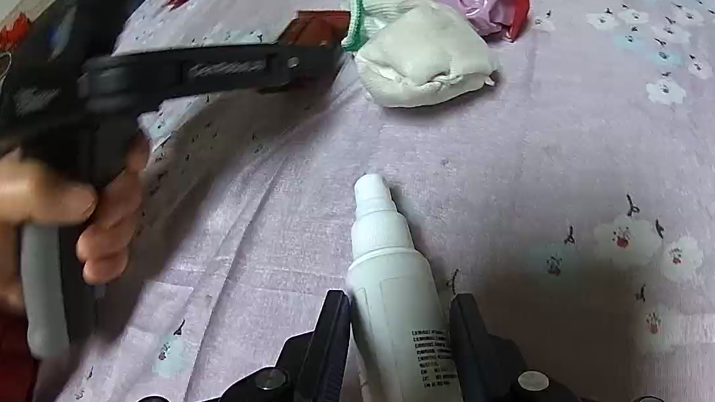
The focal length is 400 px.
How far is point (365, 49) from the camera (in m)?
0.166
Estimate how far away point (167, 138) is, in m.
0.263
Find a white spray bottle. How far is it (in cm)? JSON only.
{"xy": [409, 381], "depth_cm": 9.3}
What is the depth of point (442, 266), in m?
0.149
